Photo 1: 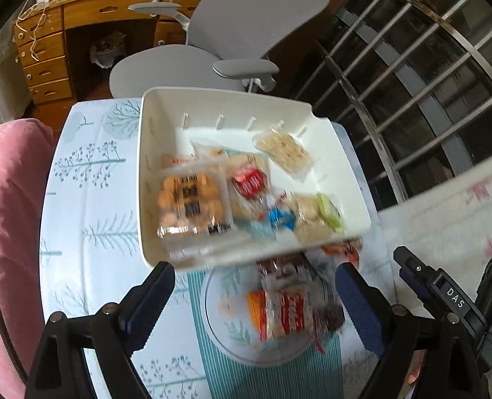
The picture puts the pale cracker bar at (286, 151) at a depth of 14.6 inches.
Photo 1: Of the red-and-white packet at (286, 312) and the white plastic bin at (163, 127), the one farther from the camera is the white plastic bin.
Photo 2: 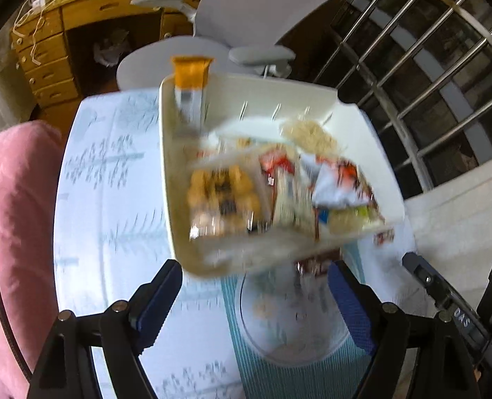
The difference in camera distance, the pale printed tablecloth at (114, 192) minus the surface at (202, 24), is -15.8 inches.
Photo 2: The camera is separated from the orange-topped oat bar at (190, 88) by 9.6 inches.
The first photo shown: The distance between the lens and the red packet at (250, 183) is 11.2 inches.
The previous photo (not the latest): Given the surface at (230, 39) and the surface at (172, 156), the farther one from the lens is the surface at (230, 39).
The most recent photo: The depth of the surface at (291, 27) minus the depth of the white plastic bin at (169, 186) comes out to 11.5 inches.
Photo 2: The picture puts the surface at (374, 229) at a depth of 9.4 inches.
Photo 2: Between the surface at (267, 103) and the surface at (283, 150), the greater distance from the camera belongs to the surface at (267, 103).
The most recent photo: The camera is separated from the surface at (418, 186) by 16.1 inches.
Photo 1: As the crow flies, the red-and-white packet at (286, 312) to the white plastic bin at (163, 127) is 13.0 inches.
